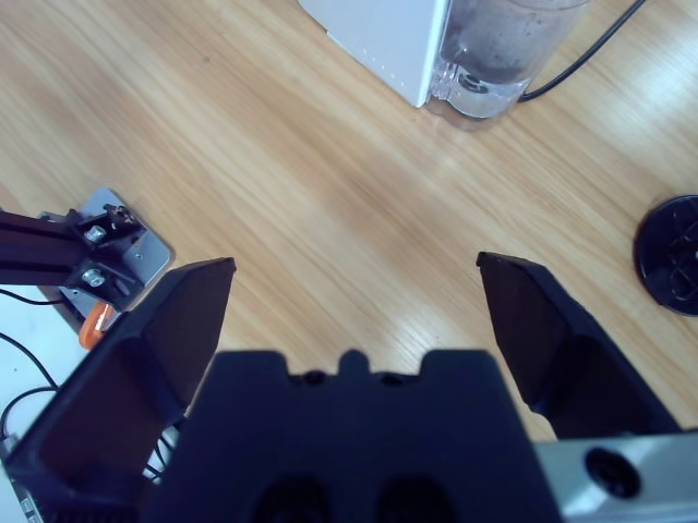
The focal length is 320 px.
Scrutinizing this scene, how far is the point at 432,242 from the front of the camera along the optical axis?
0.31 meters

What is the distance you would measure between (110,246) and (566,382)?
14.58 inches

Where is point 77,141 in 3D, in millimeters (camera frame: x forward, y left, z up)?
(346, 304, 148)

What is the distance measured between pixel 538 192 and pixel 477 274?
0.10 meters

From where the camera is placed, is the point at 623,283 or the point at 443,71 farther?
the point at 623,283

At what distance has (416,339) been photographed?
0.31 metres

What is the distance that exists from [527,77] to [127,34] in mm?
414

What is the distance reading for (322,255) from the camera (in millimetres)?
318

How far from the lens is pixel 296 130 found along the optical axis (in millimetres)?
327

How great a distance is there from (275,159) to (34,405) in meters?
0.38

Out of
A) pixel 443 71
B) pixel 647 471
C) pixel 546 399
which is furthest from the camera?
pixel 443 71

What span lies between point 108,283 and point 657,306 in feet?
1.68

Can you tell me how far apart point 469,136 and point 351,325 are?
21.5 cm

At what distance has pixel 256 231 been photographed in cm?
32.4

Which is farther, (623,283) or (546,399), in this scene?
(623,283)

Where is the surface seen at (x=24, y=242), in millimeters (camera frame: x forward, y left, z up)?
(238, 251, 26)

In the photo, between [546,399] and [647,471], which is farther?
[546,399]

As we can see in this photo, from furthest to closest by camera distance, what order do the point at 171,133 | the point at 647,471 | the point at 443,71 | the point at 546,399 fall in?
the point at 171,133 → the point at 443,71 → the point at 546,399 → the point at 647,471

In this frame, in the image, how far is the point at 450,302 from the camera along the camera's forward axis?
1.003ft

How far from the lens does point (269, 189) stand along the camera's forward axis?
1.068ft

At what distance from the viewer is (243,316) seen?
321 mm

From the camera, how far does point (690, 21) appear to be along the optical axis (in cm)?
29.8

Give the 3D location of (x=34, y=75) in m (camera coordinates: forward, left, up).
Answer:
(0.356, 0.375, 0.234)
